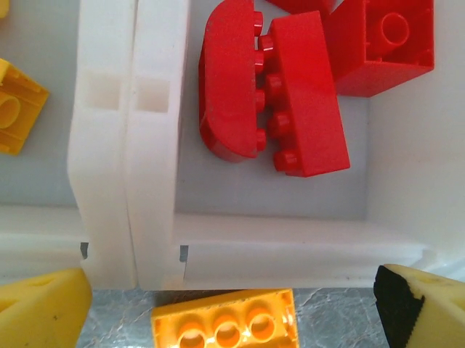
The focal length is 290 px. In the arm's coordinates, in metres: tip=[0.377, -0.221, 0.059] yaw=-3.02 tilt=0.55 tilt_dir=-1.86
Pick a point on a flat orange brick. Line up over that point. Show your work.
Flat orange brick: pixel (225, 322)
Where the gripper would land: (229, 275)
Gap right in the picture: about 0.004 m
Gap up in the picture: about -0.028 m
Picture right, in the arm's axes = (cos(yaw), sin(yaw)) = (cos(-3.02), sin(-3.02)) = (-0.993, -0.121)
Picture up, in the arm's axes = (-sin(yaw), cos(yaw)) = (0.121, -0.993)
Move = gap right * picture right + gap up * picture up = 0.004 * (-0.993, -0.121) + (-0.028) * (0.121, -0.993) = (-0.007, 0.027) m
New position = tip + move = (0.377, -0.221) + (-0.007, 0.027) = (0.370, -0.194) m
Distance to move = sqrt((-0.007)^2 + 0.027^2) = 0.028 m
Lined up already (within 0.02 m)? 0.028 >= 0.02, so no
